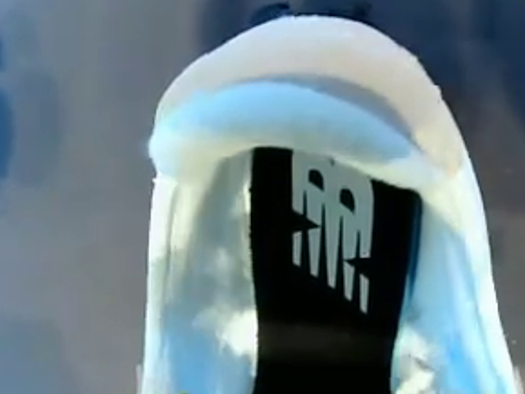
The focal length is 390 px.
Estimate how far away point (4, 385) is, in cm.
24.7
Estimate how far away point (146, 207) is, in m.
0.18
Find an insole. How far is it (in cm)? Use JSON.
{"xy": [333, 231], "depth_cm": 12.8}
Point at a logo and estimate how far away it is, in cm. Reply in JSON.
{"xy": [329, 191], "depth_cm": 12.4}
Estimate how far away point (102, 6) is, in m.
0.14
